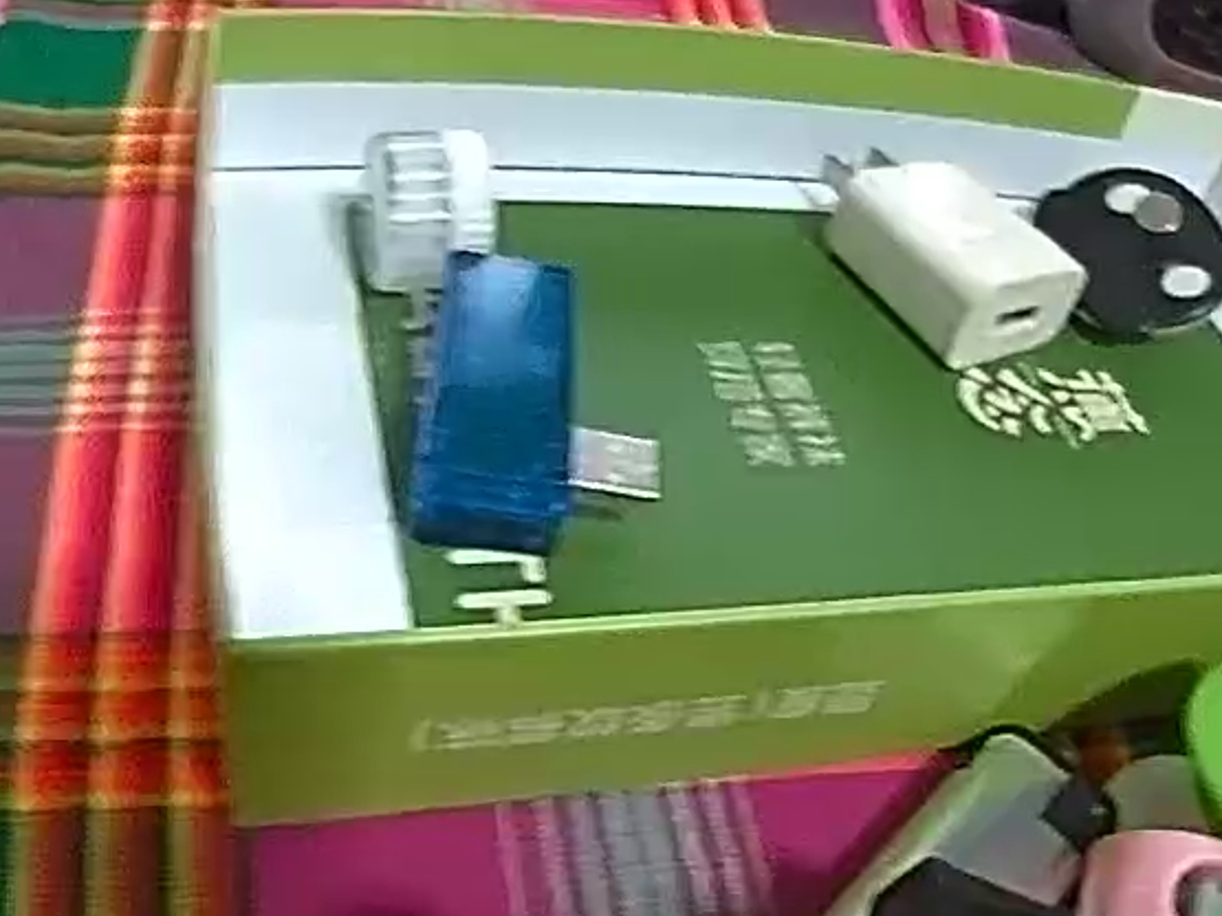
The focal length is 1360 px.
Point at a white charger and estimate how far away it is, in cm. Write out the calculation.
Location: (965, 271)
Edges: (859, 168), (1044, 344)
Apparent span = sqrt((1044 - 859)**2 + (344 - 168)**2) = 255 px
Real span ~ 4.9 cm
Distance = focal length * real span / apparent span = 1360 * 4.9 / 255 = 26.1 cm
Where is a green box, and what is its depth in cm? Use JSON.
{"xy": [903, 481], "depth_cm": 22.5}
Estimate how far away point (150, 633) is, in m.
0.167
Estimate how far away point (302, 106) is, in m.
0.227
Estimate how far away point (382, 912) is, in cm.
15.3
